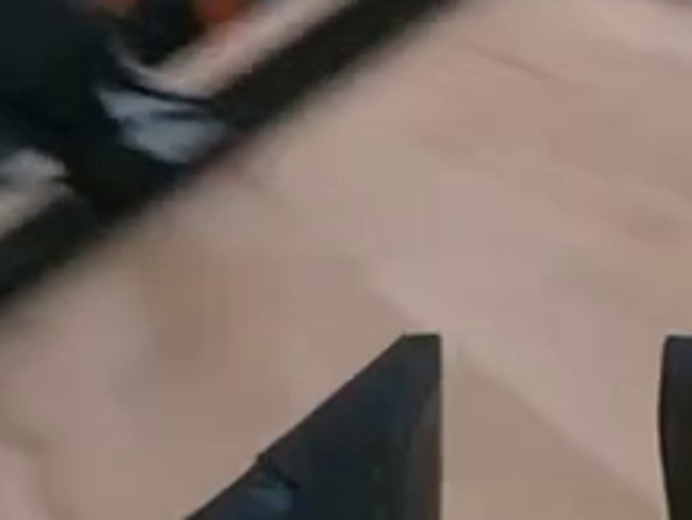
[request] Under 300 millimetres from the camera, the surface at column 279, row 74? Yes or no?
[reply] No.
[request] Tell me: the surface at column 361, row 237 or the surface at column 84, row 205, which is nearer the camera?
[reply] The surface at column 361, row 237.
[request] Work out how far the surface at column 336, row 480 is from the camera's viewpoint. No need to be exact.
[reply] 72 millimetres.
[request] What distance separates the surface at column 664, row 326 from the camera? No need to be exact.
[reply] 463 millimetres.
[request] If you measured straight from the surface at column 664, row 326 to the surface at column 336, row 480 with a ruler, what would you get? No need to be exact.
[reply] 418 millimetres.
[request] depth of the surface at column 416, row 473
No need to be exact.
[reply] 80 millimetres.
